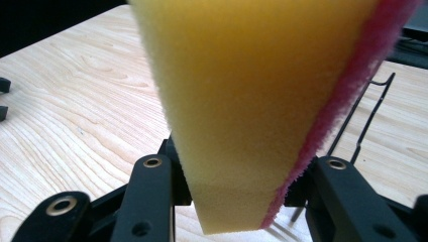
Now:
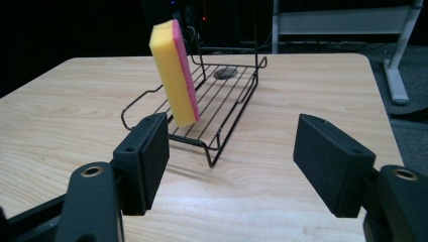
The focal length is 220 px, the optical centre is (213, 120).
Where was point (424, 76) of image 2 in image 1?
out of view
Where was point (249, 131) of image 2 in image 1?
hidden
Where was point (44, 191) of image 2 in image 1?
[79, 181]
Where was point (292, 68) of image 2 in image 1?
[410, 88]
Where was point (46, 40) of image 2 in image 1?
out of view
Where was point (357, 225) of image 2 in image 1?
out of view
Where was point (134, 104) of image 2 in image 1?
hidden
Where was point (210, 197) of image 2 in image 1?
out of view
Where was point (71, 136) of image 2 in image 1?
[114, 111]
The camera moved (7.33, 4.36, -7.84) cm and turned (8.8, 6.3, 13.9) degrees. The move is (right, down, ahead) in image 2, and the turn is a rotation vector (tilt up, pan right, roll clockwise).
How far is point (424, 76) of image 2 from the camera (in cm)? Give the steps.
Match in image 1: out of view, so can't triangulate
Estimated depth ≈ 132.4 cm
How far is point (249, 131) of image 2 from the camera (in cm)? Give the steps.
Match in image 1: hidden, so can't triangulate
Estimated depth ≈ 29.8 cm
